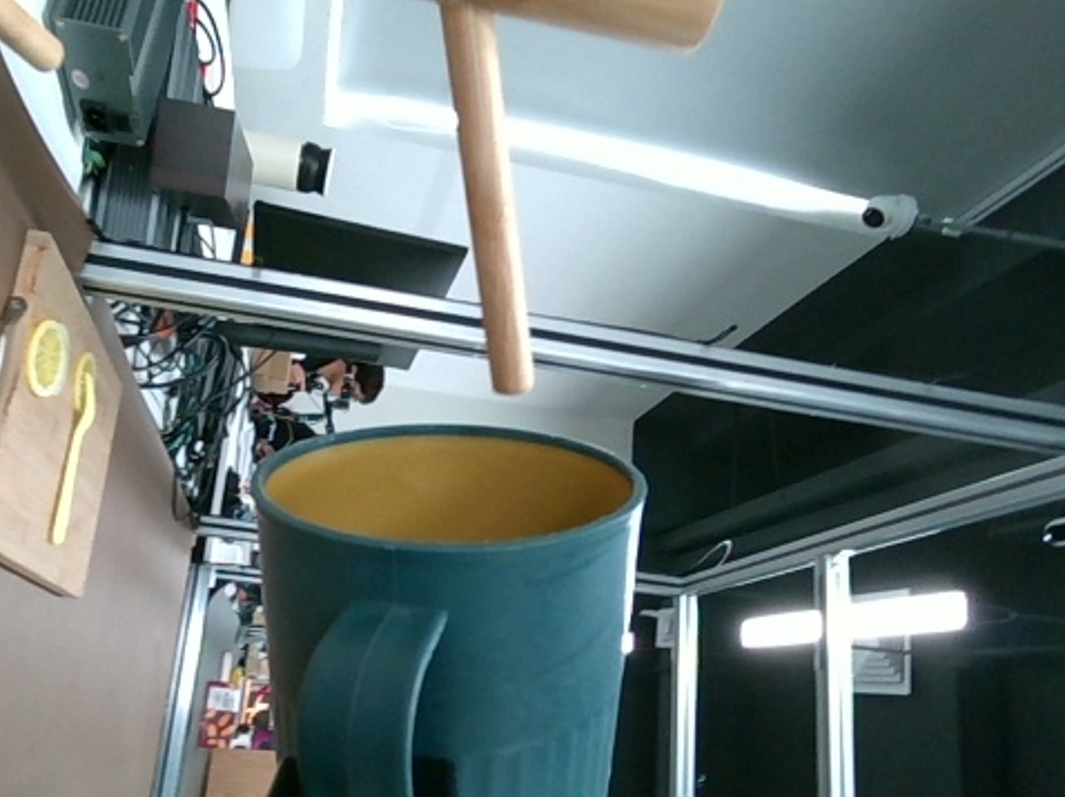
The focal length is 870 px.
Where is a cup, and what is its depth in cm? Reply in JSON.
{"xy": [448, 566], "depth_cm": 13.7}
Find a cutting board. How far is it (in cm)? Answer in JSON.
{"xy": [14, 481], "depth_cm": 64.4}
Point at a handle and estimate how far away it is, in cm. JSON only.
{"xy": [469, 27], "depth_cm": 15.3}
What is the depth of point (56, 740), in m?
0.950
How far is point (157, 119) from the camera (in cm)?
76.9
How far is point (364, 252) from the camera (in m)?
1.314
